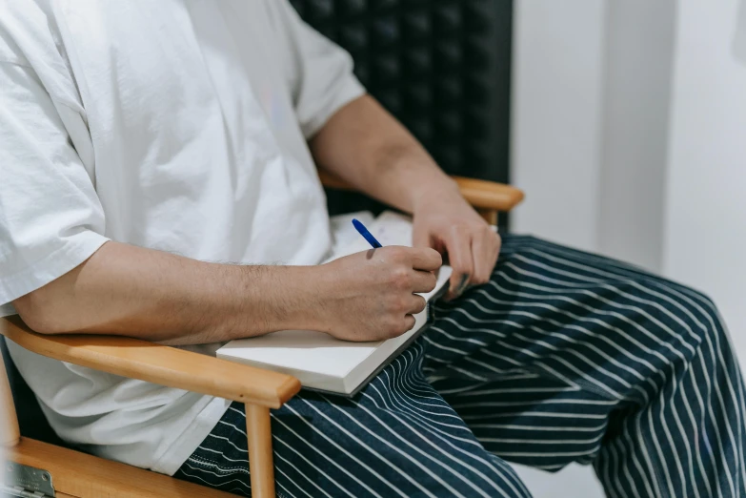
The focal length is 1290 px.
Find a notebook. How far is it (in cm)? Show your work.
Pixel: (328, 350)
Opposite edges: (286, 373), (410, 243)
Apparent size = √((410 - 286)² + (373 - 243)²) = 180 px
Actual size ≈ 17.1 cm
Depth = focal length × actual size / apparent size = 1290 × 17.1 / 180 = 122.6 cm
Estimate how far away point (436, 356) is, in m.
1.409
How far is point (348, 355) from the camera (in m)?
1.223
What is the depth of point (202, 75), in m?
1.363
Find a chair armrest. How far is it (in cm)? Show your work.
Pixel: (467, 189)
Opposite edges: (318, 176), (522, 197)
Apparent size = √((522 - 318)² + (197 - 176)²) = 205 px
Actual size ≈ 24.7 cm
Depth = focal length × actual size / apparent size = 1290 × 24.7 / 205 = 155.4 cm
